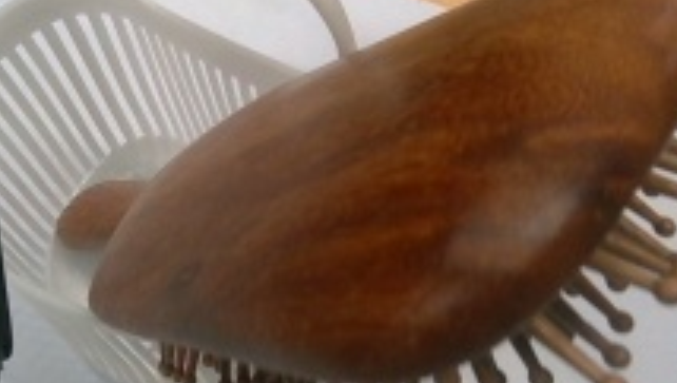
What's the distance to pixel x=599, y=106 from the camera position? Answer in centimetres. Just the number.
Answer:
7.1
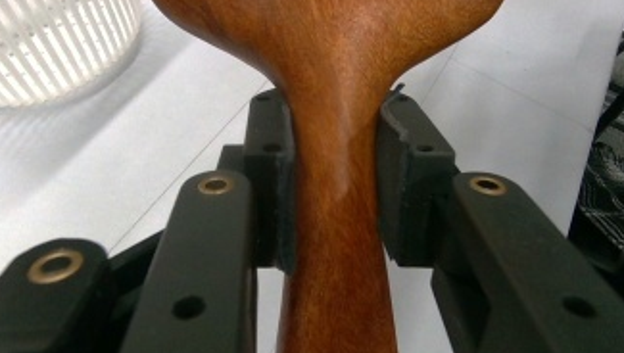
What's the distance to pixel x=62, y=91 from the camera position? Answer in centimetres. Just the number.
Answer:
23.2
